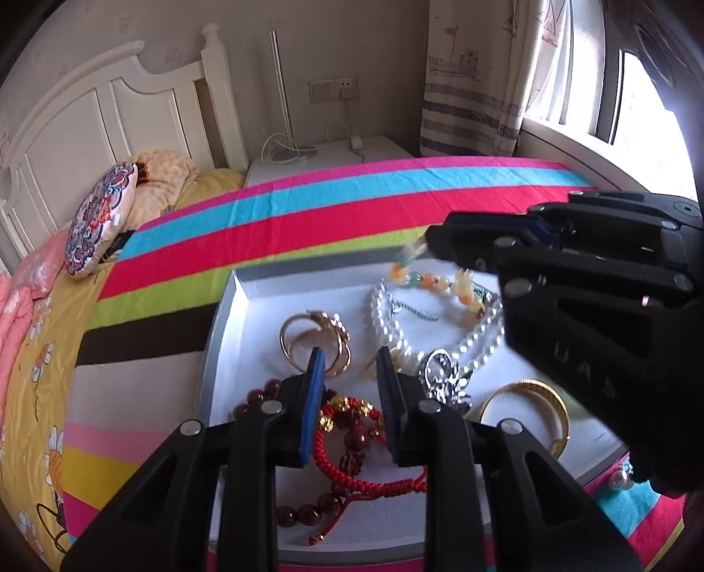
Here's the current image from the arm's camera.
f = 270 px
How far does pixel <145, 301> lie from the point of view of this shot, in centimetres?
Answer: 20.6
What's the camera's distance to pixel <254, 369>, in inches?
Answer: 6.0
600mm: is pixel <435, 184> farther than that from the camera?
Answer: No
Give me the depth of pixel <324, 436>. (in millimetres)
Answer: 124
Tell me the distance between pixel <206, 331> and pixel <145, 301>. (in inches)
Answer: 3.7
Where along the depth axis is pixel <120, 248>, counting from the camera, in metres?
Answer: 0.552
